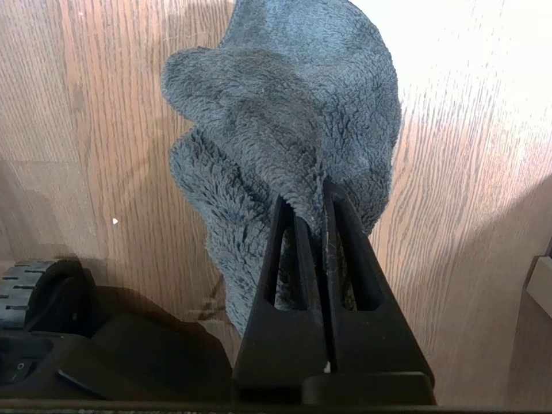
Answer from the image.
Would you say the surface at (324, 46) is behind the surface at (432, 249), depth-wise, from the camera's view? No.
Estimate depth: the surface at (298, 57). 17.1 centimetres.
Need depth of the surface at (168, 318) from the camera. 58.4 centimetres.
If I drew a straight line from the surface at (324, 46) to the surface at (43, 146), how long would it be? 44.7 centimetres.
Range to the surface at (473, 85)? 43.4 centimetres.
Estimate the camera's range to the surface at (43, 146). 48.3 centimetres.
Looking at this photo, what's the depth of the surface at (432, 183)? 48.2 centimetres.
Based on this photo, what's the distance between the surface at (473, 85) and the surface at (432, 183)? 12.6 centimetres.
